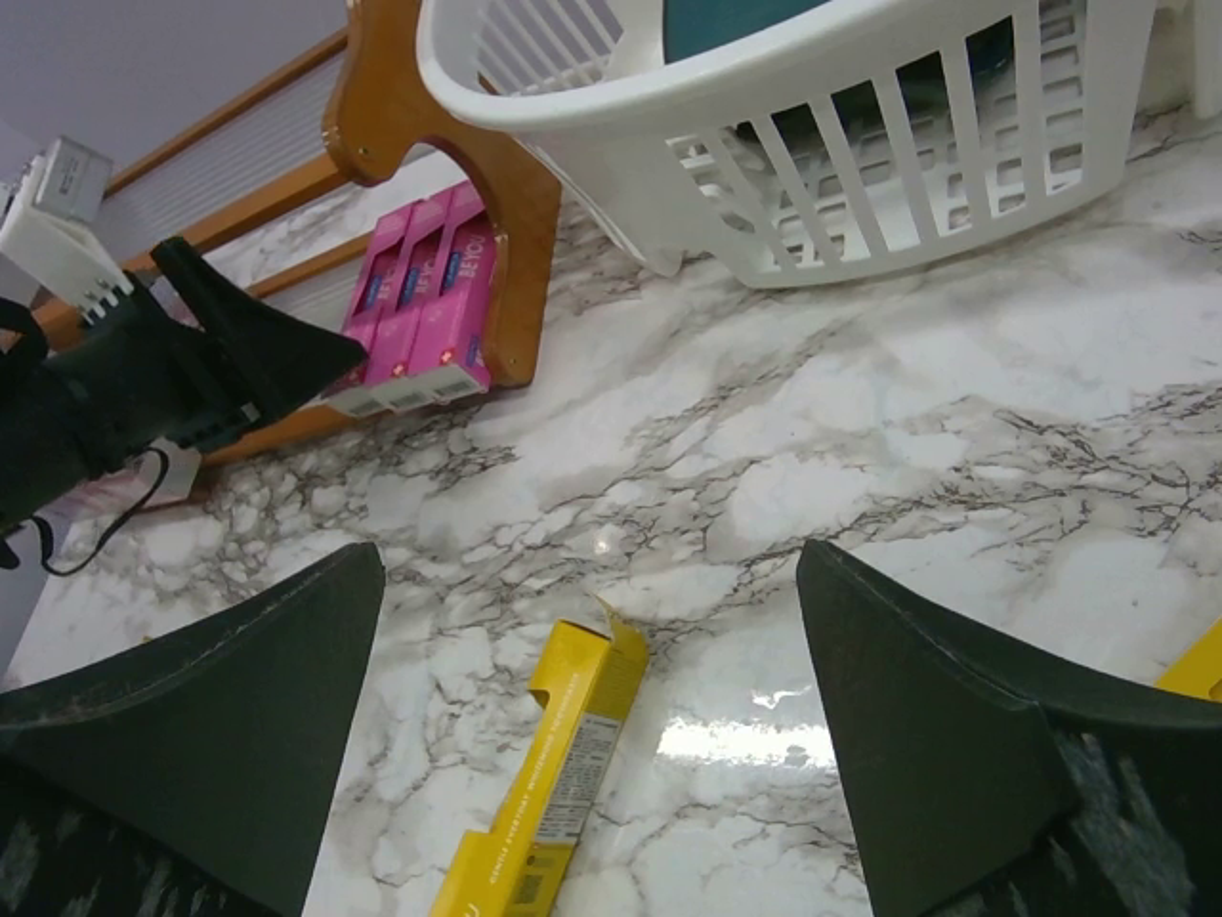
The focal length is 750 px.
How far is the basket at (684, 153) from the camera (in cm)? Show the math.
Actual span ≈ 24.7 cm
Edge pixels: (524, 144), (1127, 144)
Apparent span = 1127 − 524 = 603 px
Depth = focal length × actual span / apparent span = 750 × 24.7 / 603 = 30.7 cm
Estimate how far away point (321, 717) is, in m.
0.12
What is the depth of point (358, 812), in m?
0.39
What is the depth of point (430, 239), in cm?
49.9
